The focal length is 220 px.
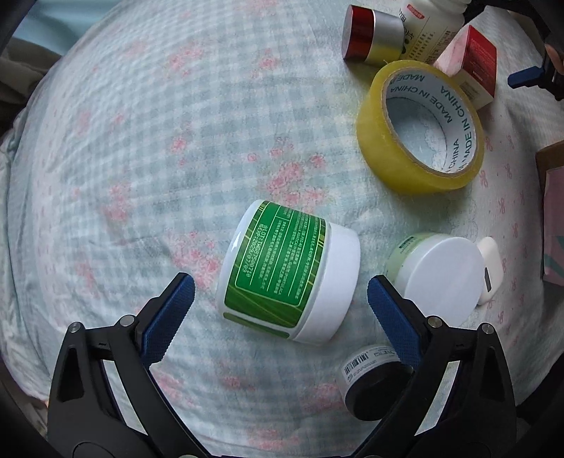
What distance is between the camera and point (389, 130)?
0.349ft

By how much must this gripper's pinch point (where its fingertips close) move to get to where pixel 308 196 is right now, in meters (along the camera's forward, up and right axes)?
(0.016, 0.049, 0.019)

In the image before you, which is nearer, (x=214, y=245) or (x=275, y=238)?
(x=275, y=238)

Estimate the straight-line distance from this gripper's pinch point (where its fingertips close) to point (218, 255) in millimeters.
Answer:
51

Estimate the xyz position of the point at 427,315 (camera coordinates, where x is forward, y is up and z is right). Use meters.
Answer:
(0.101, -0.061, 0.089)

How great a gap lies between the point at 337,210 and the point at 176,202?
120 millimetres

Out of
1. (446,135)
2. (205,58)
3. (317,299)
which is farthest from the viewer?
(205,58)

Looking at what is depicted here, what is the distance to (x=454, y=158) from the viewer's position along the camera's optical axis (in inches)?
4.98

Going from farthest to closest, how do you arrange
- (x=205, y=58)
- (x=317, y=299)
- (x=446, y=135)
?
(x=205, y=58) → (x=446, y=135) → (x=317, y=299)

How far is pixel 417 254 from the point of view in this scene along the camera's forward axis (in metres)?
0.11

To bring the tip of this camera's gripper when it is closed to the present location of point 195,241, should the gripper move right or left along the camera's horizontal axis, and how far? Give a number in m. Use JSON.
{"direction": "left", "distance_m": 0.064}

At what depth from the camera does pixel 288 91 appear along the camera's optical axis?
0.490 ft

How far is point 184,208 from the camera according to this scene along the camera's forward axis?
154 mm

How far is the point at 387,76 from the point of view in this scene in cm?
10.6

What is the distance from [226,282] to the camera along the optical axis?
0.275 feet

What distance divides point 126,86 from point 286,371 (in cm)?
32.8

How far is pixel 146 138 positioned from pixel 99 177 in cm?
7.6

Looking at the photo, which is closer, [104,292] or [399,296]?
[399,296]

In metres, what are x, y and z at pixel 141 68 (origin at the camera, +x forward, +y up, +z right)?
(0.165, 0.169, -0.162)

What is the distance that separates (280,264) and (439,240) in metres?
0.10

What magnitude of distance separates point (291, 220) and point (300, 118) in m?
0.09

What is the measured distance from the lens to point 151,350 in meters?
0.06

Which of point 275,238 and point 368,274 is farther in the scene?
point 368,274

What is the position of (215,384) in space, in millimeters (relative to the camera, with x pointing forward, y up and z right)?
(145, -152, -60)

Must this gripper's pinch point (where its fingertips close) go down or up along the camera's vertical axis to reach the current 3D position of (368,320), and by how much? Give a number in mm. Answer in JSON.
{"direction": "down", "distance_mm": 43}

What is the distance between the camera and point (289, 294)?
3.19 inches

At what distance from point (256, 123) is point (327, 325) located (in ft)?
0.46
